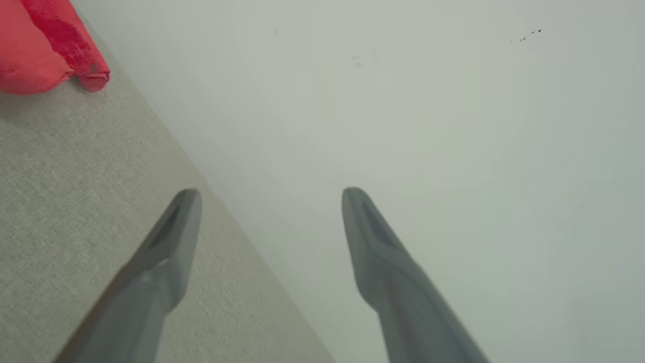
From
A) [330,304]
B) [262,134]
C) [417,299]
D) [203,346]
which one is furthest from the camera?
[330,304]

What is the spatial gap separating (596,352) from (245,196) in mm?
928

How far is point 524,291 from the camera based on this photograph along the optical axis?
0.814 metres

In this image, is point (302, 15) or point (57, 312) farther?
point (302, 15)

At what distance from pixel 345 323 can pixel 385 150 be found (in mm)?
422

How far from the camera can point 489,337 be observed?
33.91 inches

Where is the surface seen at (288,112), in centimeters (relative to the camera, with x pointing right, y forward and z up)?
(-6.0, 61.2, 12.0)

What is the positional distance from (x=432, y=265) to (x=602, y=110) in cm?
41.0

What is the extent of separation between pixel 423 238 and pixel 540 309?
1.140 ft

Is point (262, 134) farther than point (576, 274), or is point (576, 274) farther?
point (576, 274)

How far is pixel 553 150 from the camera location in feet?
2.219

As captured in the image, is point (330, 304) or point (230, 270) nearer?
point (230, 270)

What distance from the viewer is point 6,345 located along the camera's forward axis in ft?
0.506

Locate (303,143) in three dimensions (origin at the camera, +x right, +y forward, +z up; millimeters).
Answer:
(-35, 638, 68)

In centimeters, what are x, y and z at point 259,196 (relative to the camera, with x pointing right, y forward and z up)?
(-12.1, 67.6, -2.9)

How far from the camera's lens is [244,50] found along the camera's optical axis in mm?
565

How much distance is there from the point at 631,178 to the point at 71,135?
89.6cm

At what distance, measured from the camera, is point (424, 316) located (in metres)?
0.067

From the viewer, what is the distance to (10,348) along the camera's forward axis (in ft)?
0.510

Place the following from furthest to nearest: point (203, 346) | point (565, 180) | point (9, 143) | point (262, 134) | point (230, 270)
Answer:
point (565, 180) > point (262, 134) > point (230, 270) > point (203, 346) > point (9, 143)

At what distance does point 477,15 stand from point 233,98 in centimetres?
41.0

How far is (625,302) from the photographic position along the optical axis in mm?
842

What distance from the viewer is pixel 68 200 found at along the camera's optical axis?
0.222 m
